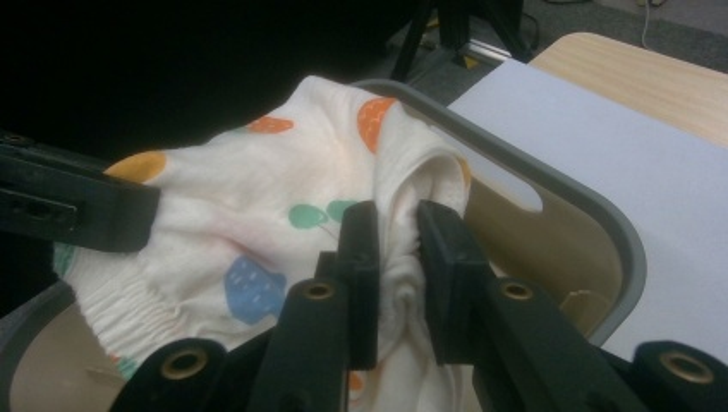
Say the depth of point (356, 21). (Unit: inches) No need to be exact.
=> 46 inches.
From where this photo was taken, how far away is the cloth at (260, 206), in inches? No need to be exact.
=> 5 inches.
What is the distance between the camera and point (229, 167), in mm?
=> 128 millimetres.
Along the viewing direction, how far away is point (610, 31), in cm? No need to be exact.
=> 127 centimetres.
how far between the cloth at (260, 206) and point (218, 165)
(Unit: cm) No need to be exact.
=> 2 centimetres.
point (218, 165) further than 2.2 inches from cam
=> Yes.
